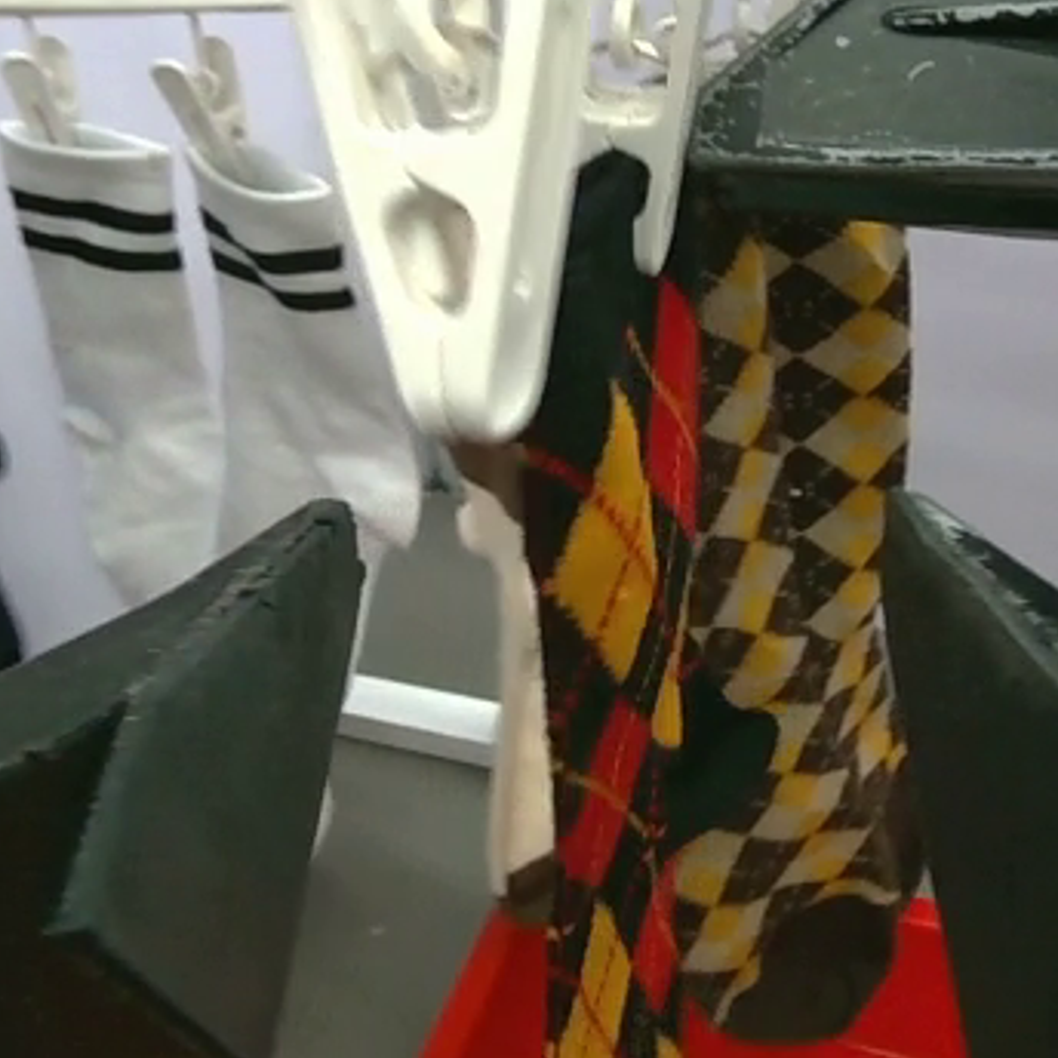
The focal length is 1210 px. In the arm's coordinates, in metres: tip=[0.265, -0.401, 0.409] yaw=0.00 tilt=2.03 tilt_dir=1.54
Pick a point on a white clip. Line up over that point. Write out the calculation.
White clip: pixel (456, 213)
Spot straight below the gripper: (614, 525)
Offset right in the picture ≈ -0.012 m
Offset up in the picture ≈ -0.019 m, after correcting for the viewing angle (in raw pixels, the point is above the landing spot)
Picture right, in the arm's axes = (cos(yaw), sin(yaw)) = (cos(0.00), sin(0.00)) = (1.000, 0.000)
Picture up, in the arm's axes = (-sin(yaw), cos(yaw)) = (0.000, 1.000)
Move = offset right × picture right + offset up × picture up = -0.012 × (1.000, 0.000) + (-0.019) × (0.000, 1.000) = (-0.012, -0.019) m
Target = tip + move = (0.265, -0.401) + (-0.012, -0.019) = (0.253, -0.420) m
Length of the move = √((-0.012)² + (-0.019)²) = 0.022 m
Already lined up (within 0.02 m)? 0.022 ≥ 0.02, so no
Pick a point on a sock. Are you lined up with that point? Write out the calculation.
Sock: pixel (93, 201)
Spot straight below the gripper: (614, 525)
Offset right in the picture ≈ -0.185 m
Offset up in the picture ≈ 0.268 m
Picture right, in the arm's axes = (cos(yaw), sin(yaw)) = (cos(0.00), sin(0.00)) = (1.000, 0.000)
Picture up, in the arm's axes = (-sin(yaw), cos(yaw)) = (0.000, 1.000)
Move = offset right × picture right + offset up × picture up = -0.185 × (1.000, 0.000) + 0.268 × (0.000, 1.000) = (-0.185, 0.268) m
Target = tip + move = (0.265, -0.401) + (-0.185, 0.268) = (0.080, -0.133) m
Length of the move = √((-0.185)² + 0.268²) = 0.326 m
Lined up (within 0.02 m)? 0.326 ≥ 0.02, so no
